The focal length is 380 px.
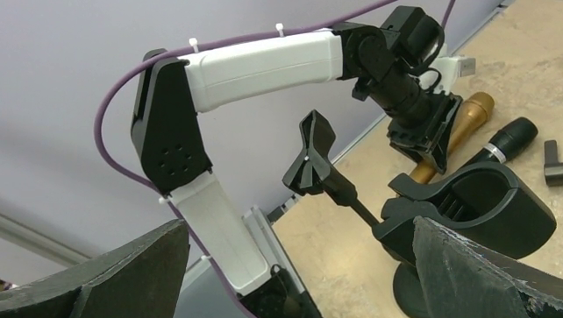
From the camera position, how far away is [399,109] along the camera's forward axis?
0.521 meters

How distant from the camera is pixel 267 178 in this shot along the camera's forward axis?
830 mm

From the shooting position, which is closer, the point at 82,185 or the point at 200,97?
the point at 200,97

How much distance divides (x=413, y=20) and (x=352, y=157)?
0.342m

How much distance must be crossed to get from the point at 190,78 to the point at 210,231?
7.10 inches

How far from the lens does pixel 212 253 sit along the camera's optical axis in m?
0.465

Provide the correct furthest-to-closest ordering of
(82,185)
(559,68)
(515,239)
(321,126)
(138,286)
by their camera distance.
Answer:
(82,185) → (559,68) → (321,126) → (515,239) → (138,286)

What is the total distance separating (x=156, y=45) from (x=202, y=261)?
469 mm

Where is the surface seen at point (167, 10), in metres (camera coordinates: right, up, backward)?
(-0.178, 0.234, -0.621)

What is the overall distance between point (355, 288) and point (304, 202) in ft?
0.772

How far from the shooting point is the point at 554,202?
48.1 cm

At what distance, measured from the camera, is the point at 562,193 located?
1.582 feet

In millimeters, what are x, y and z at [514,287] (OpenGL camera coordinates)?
(49, -27, -76)

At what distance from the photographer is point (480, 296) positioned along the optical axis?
0.295ft

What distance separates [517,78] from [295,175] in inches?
20.51

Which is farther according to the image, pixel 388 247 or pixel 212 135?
pixel 212 135

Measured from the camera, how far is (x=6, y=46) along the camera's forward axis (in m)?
0.571

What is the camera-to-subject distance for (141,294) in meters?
0.103

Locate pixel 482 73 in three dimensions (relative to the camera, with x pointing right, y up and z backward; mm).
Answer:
(376, 161, -698)

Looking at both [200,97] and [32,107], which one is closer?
[200,97]

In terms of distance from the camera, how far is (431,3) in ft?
2.535

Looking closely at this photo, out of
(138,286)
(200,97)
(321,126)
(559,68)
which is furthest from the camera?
(559,68)

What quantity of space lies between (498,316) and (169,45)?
648mm
